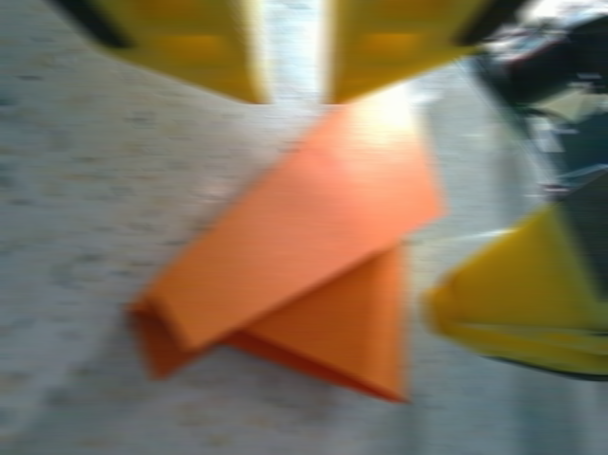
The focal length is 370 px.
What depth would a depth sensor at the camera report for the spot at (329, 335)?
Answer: Estimated at 9.7 centimeters.
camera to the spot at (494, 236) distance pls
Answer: Maybe 26.1 centimeters.
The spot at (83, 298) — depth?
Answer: The spot at (83, 298) sits about 6.7 centimeters away.
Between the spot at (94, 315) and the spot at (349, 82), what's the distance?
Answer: Roughly 6.7 centimeters in a straight line.
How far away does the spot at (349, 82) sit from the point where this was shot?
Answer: Its depth is about 7.7 centimeters.
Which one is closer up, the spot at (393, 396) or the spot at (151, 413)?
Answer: The spot at (151, 413) is closer to the camera.
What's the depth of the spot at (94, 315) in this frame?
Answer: Around 6.7 centimeters.
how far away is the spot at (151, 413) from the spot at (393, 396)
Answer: That's roughly 6.3 centimeters.
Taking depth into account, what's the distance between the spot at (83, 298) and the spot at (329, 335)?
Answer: I get 5.8 centimeters.
